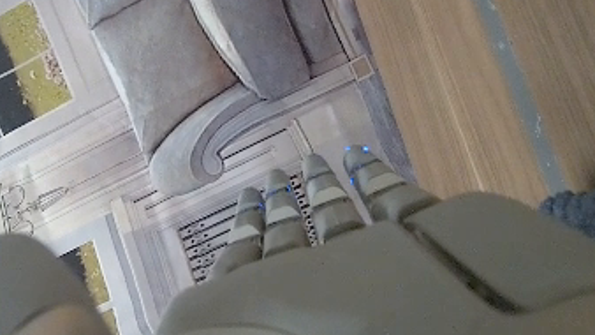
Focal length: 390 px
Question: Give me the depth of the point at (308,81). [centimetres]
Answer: 55 centimetres.

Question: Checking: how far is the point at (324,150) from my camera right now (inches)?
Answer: 22 inches.

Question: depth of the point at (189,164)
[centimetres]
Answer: 53 centimetres.

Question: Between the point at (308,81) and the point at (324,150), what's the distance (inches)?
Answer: 4 inches.

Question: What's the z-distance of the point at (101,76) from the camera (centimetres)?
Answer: 53 centimetres.

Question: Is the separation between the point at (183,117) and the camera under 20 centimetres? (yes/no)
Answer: No.

